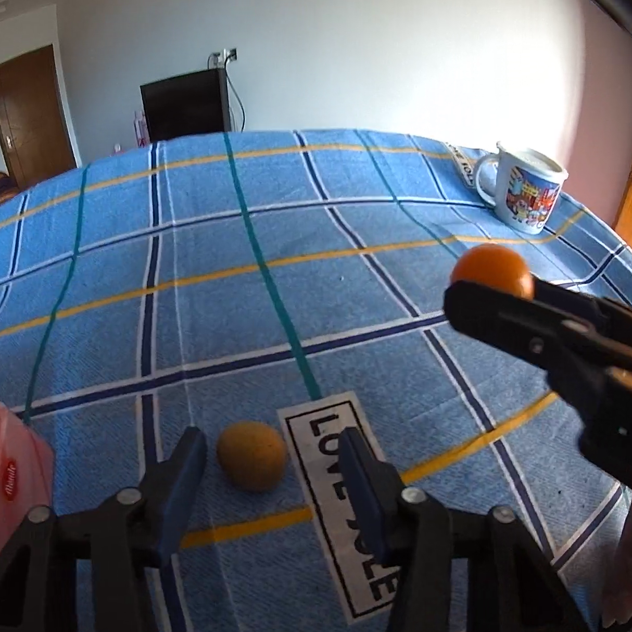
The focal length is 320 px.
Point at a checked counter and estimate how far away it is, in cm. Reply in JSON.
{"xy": [228, 311], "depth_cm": 18.3}
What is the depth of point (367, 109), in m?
1.103
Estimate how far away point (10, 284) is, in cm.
22.0
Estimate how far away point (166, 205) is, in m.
0.254
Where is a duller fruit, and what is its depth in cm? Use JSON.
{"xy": [252, 456], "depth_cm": 10.9}
